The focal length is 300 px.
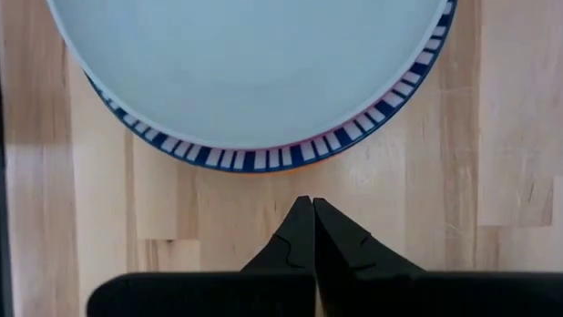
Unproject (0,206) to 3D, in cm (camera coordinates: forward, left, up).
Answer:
(21.3, 20.0, -3.4)

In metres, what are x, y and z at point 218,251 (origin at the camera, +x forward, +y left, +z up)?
(0.198, 0.042, -0.062)

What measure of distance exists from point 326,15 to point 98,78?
12.8cm

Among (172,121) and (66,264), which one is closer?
(172,121)

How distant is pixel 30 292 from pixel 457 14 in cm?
34.3

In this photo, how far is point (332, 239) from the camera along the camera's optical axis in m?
0.074

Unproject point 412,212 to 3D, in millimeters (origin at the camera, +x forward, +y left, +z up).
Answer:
(184, -83, -34)

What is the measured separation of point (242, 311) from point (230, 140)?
12.3 centimetres

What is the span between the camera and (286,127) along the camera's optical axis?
155mm

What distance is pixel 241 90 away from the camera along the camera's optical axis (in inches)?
6.78

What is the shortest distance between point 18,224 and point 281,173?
0.627 ft

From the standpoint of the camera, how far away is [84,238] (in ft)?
0.681

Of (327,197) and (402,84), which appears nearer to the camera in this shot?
(402,84)

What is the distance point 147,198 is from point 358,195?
0.141m

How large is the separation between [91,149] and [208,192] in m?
0.087

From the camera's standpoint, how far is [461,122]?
7.06 inches

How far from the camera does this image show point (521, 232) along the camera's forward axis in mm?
178

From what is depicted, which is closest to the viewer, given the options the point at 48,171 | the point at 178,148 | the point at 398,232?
the point at 178,148

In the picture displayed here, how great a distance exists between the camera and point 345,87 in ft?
0.512

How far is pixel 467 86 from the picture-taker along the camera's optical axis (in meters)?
0.178

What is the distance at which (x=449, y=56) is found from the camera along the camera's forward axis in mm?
178

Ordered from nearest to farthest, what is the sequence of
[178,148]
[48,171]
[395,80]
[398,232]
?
[395,80] < [178,148] < [398,232] < [48,171]

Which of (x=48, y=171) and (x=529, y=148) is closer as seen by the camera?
(x=529, y=148)
